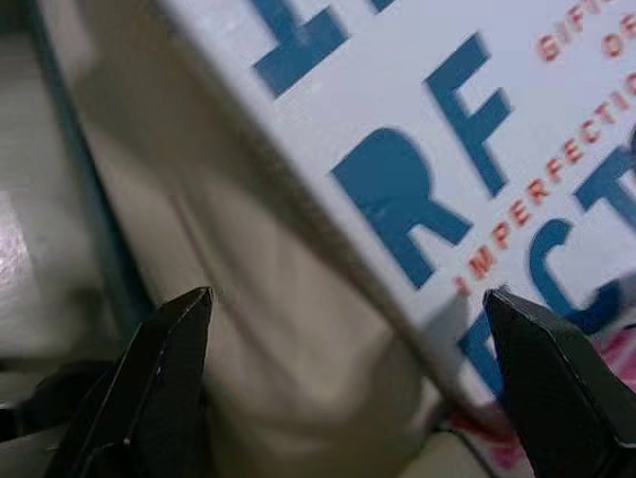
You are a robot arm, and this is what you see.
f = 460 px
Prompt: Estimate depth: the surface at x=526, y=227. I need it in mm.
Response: 127 mm

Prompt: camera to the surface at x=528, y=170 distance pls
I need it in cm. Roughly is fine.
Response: 13 cm

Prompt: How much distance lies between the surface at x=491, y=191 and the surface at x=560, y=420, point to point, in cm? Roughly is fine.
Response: 6 cm

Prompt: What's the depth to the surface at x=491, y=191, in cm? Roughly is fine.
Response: 12 cm

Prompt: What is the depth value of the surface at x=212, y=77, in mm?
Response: 97 mm

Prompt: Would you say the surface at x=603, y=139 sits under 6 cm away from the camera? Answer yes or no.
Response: no

